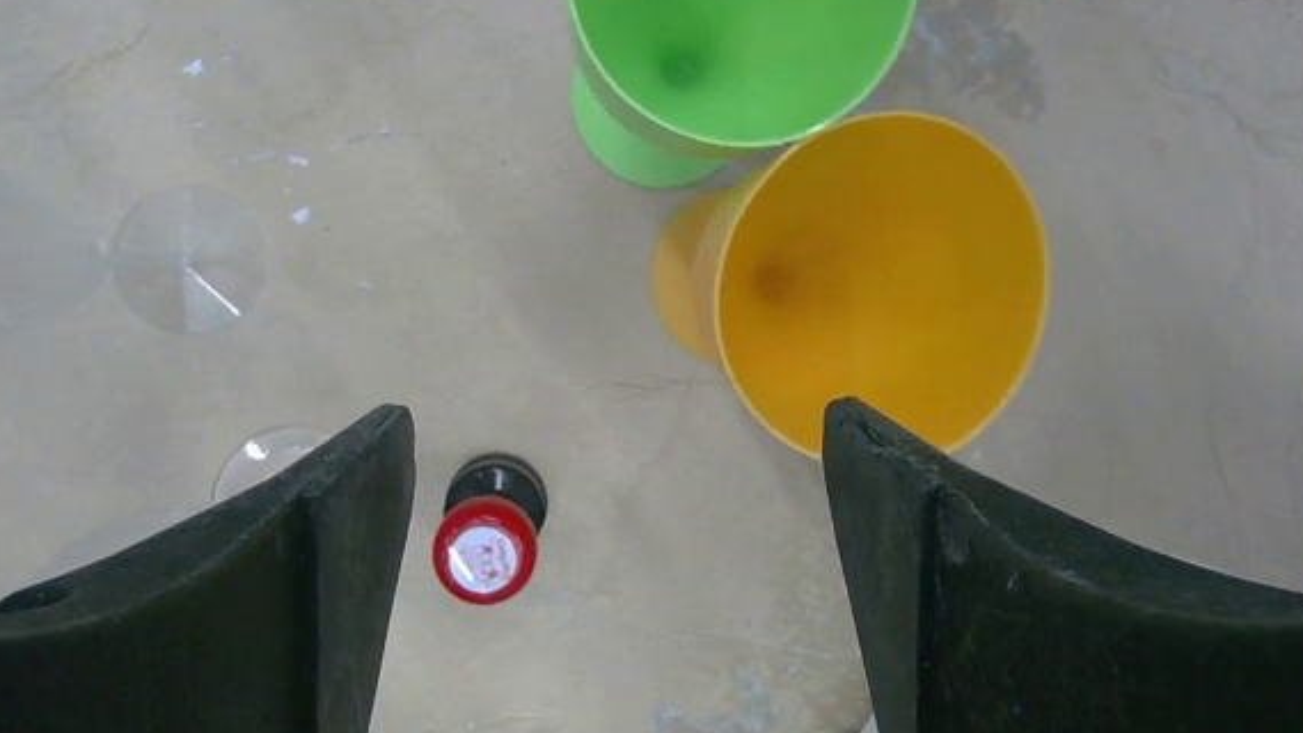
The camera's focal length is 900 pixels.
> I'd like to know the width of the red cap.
Around 3.4 centimeters, I'd say.
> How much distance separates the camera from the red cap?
I'd estimate 30.0 centimeters.
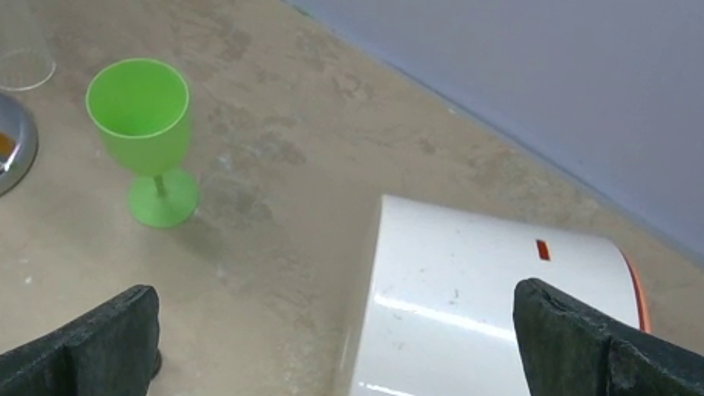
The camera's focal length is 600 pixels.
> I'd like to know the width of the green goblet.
Around 6.9 centimeters, I'd say.
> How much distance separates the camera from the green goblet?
I'd estimate 54.3 centimeters.
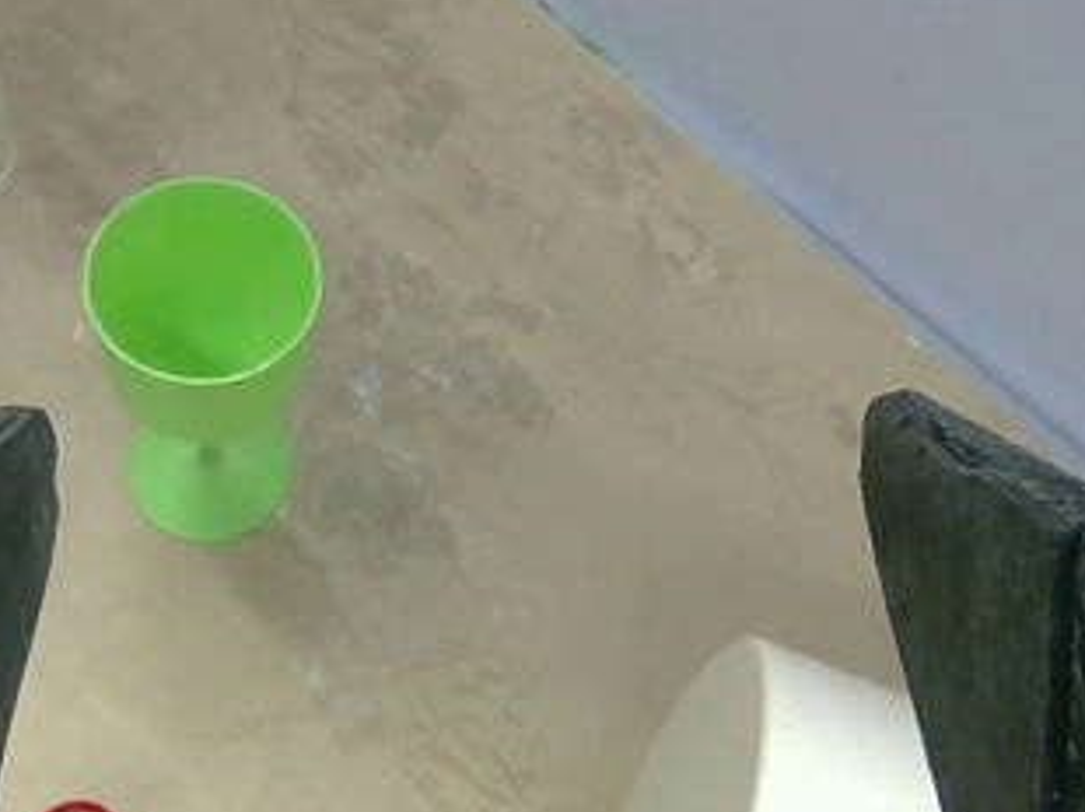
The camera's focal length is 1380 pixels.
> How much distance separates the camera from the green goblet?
I'd estimate 53.3 centimeters.
